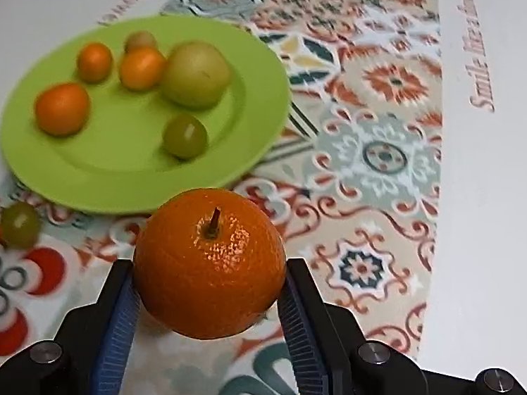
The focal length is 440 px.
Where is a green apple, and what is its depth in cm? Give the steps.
Position in the image: (196, 77)
Edge pixels: (168, 62), (225, 88)
Span in pixels = √((225 − 168)² + (88 − 62)²) = 63 px
Physical span ≈ 4.4 cm
Distance from the camera = focal length × physical span ÷ span in pixels = 440 × 4.4 ÷ 63 = 30.7 cm
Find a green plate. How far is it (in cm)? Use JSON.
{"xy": [114, 166], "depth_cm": 28.9}
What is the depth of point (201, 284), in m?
0.098
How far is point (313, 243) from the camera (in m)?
0.245
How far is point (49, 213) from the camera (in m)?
0.272
